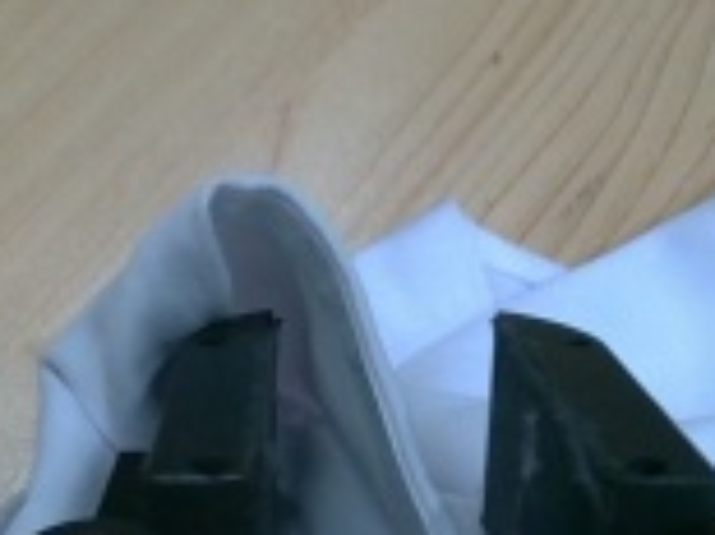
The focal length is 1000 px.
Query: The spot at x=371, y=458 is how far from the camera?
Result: About 11.0 cm
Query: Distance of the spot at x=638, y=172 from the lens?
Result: About 18.9 cm
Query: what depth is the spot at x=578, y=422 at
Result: About 8.3 cm
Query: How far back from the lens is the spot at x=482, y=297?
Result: About 16.9 cm
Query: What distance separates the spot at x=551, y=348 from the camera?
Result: About 9.8 cm
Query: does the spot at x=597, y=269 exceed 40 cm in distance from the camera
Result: No
